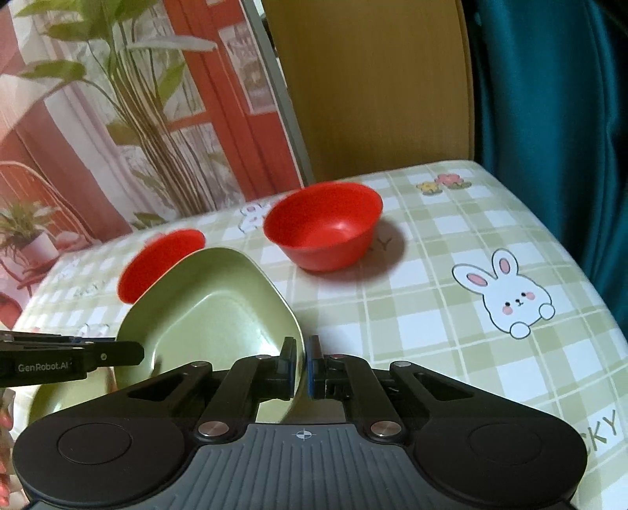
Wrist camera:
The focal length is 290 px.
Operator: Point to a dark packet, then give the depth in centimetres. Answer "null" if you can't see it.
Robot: null
